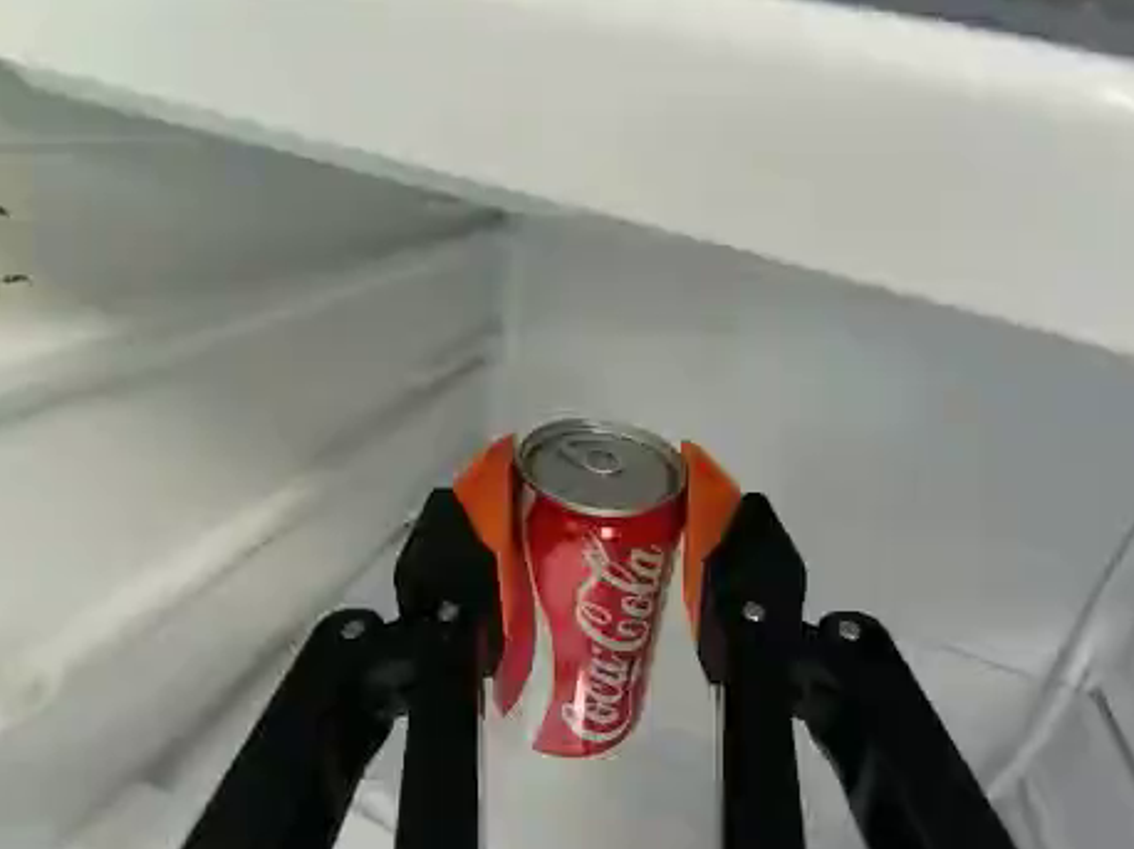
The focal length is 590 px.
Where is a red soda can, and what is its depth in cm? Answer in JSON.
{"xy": [600, 481], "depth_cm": 17.8}
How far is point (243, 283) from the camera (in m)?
0.18
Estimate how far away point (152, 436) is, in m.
0.17
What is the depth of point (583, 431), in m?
0.20
